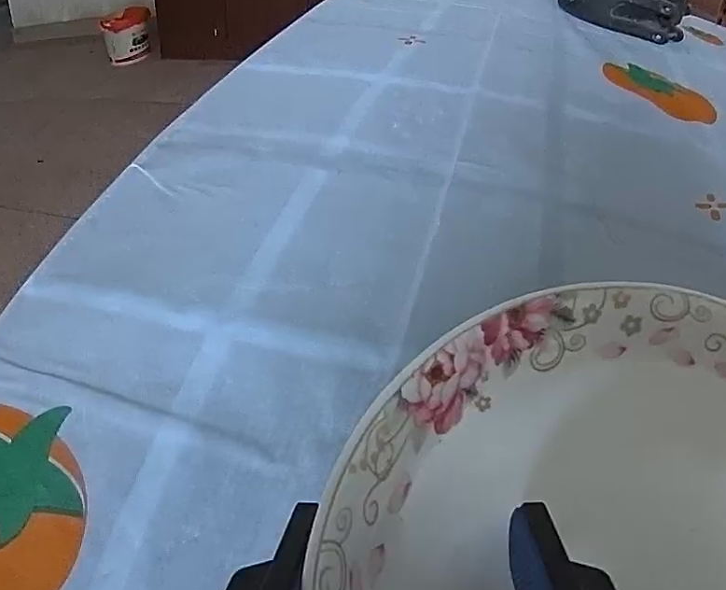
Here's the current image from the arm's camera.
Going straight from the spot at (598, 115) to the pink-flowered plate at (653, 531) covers 26.0 cm.
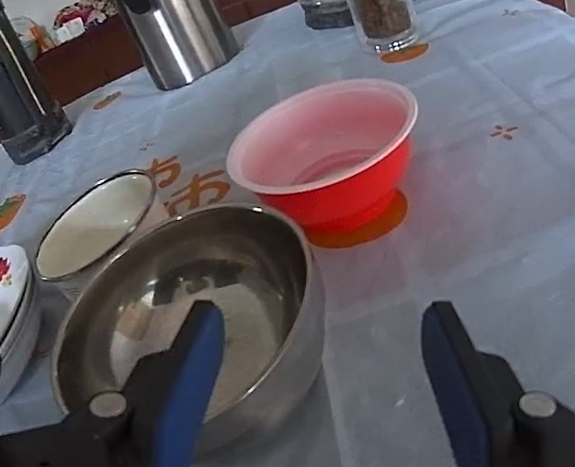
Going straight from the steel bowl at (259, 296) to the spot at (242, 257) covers 2.2 cm.
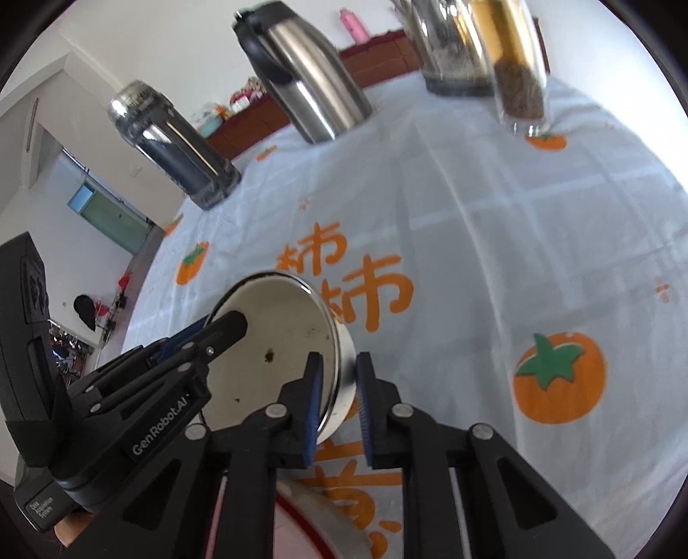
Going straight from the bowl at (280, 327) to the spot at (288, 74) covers 31.4 cm.
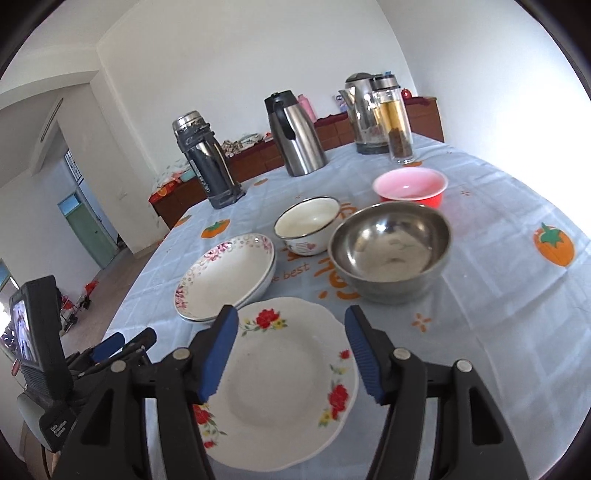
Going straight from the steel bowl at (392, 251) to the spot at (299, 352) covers 14.5 cm.
